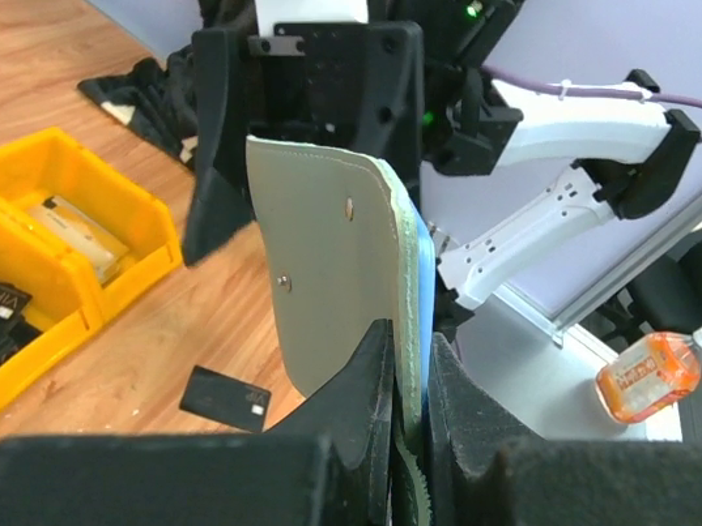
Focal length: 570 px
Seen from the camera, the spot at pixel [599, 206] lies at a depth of 0.544 m.
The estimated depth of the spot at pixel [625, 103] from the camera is 0.462 m.
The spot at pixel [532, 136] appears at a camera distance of 0.428 m.
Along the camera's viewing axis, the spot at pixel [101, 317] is 0.547 m out.
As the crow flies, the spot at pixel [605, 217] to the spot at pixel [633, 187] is 0.045 m.
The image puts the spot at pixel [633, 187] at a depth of 0.522 m.
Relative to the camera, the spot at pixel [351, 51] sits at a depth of 0.276 m.
